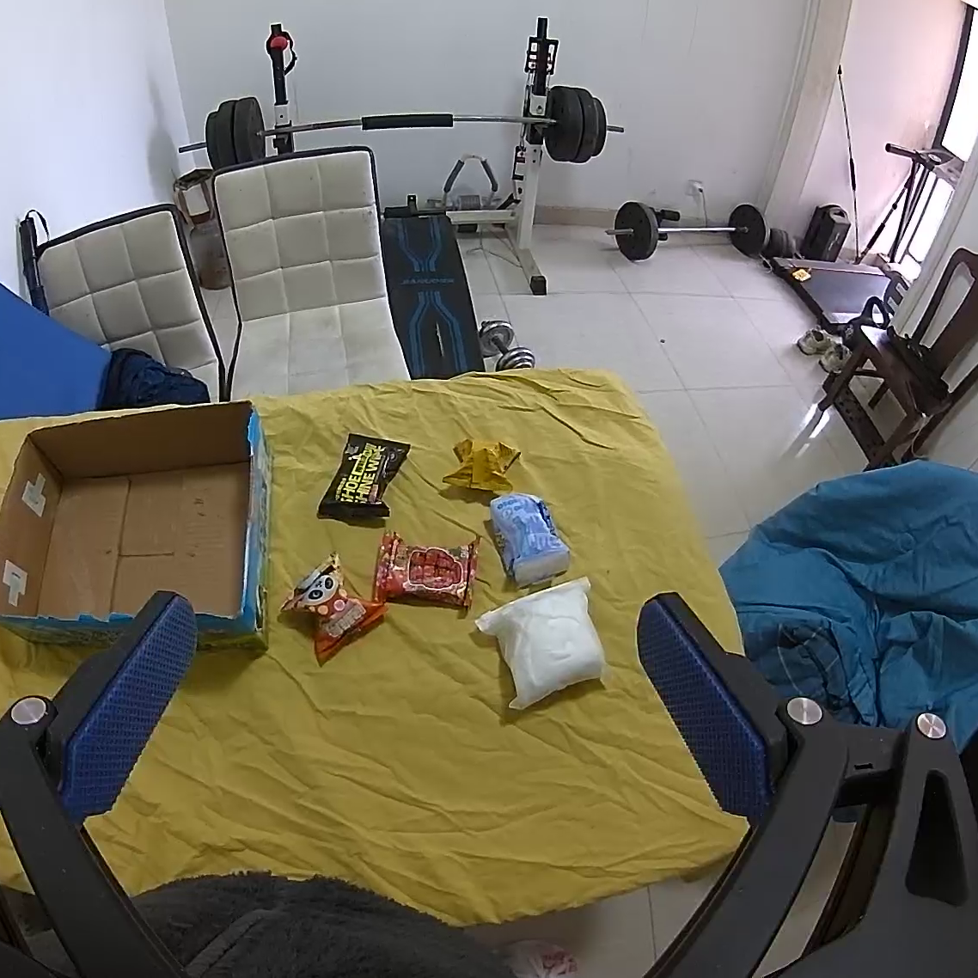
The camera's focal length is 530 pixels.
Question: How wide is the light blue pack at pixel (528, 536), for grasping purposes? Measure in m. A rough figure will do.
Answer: 0.07 meters

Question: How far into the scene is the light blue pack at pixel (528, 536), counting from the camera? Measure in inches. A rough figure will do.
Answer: 23 inches

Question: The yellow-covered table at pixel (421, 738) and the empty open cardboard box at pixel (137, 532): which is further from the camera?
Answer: the empty open cardboard box

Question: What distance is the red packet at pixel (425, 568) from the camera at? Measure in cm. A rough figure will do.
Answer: 57 centimeters

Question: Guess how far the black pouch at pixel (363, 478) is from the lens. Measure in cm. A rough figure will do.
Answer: 64 centimeters

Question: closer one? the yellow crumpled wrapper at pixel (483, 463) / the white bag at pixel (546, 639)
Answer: the white bag

